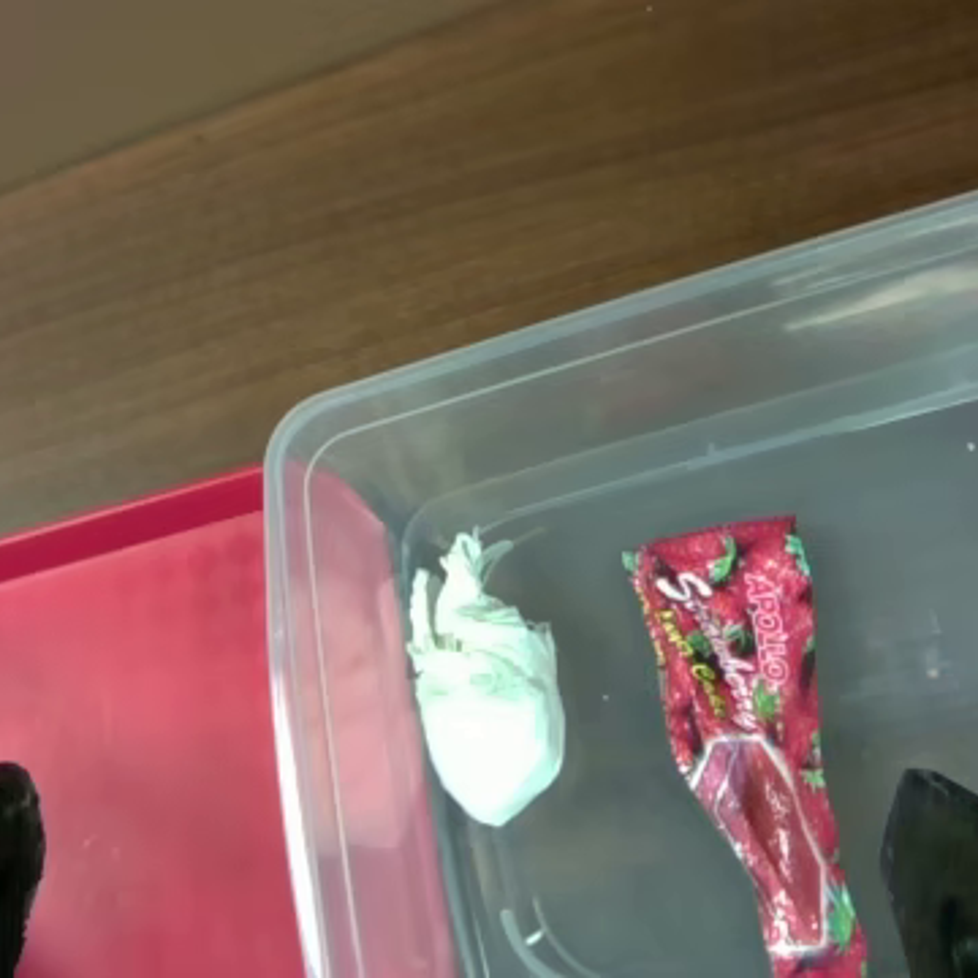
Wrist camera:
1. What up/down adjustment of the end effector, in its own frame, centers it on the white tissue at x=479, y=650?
9 centimetres down
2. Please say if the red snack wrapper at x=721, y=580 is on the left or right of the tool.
Right
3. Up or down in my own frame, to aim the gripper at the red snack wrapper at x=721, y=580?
Down
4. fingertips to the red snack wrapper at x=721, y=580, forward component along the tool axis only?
17 centimetres
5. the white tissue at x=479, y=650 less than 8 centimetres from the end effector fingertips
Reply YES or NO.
NO
